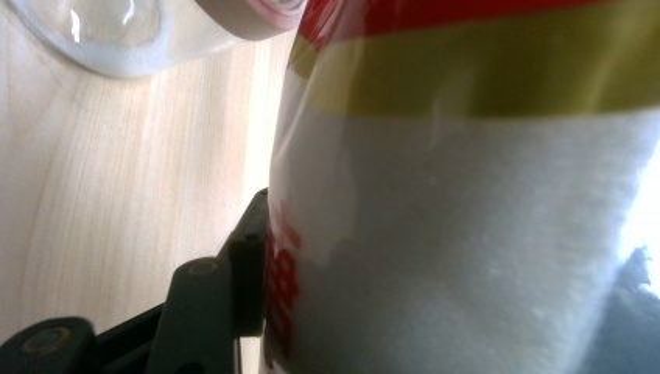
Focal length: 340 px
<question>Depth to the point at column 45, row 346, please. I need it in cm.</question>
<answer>around 5.8 cm</answer>
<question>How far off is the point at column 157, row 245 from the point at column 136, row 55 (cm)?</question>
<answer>around 9.6 cm</answer>
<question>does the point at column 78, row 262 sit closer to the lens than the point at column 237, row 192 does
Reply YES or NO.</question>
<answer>YES</answer>
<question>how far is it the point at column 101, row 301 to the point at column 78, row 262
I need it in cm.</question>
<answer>around 2.0 cm</answer>
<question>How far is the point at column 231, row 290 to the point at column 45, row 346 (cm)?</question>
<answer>around 3.2 cm</answer>
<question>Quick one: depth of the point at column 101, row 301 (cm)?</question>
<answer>around 14.5 cm</answer>
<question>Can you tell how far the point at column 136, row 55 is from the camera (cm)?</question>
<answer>around 16.7 cm</answer>
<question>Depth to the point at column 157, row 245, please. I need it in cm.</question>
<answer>around 17.2 cm</answer>
